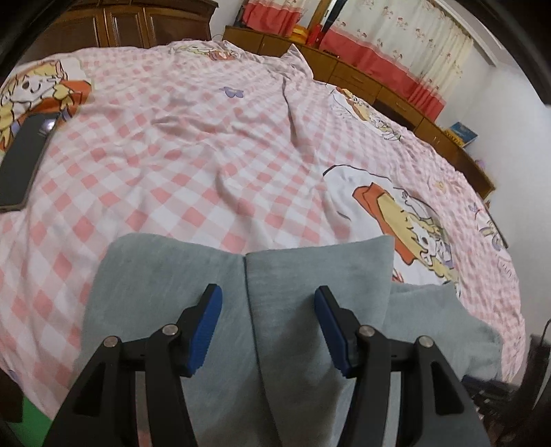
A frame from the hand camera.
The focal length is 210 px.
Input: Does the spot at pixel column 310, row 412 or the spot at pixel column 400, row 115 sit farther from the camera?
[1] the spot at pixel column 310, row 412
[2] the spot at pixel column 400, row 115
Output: [2] the spot at pixel column 400, row 115
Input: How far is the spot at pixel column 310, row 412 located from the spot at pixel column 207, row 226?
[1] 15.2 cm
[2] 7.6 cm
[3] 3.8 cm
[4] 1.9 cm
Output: [1] 15.2 cm
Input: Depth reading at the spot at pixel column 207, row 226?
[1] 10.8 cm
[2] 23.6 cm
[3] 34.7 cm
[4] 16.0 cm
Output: [4] 16.0 cm
